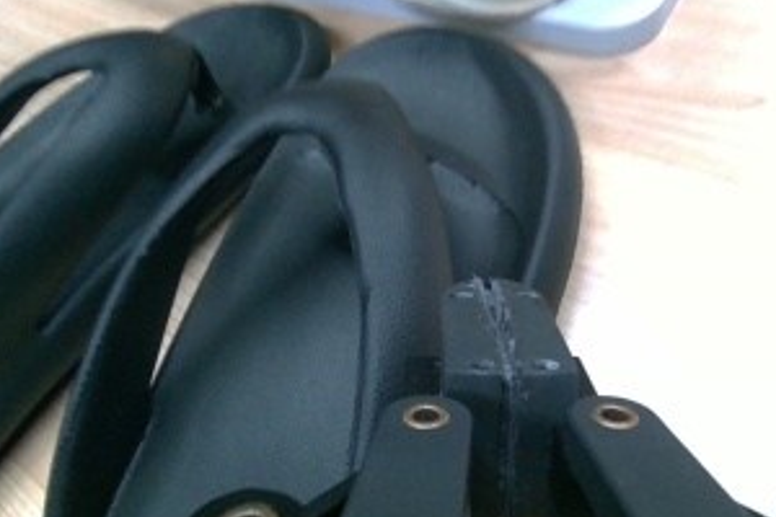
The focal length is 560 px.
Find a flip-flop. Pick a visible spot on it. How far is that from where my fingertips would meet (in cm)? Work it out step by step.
Where the fingertips would meet: at (485, 329), depth ≈ 11.2 cm
Flip-flop: at (311, 319), depth ≈ 17.8 cm
Ahead = object depth − fingertip depth = 17.8 − 11.2 = 6.6 cm
Right of the fingertips ≈ -5.0 cm
Down from the fingertips ≈ 0.1 cm
Straight-line distance = √(ahead² + right² + down²) = √(6.6² + (-5.0)² + 0.1²) = 8.3 cm
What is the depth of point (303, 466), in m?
0.161
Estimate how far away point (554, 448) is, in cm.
8.0
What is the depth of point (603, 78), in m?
0.208
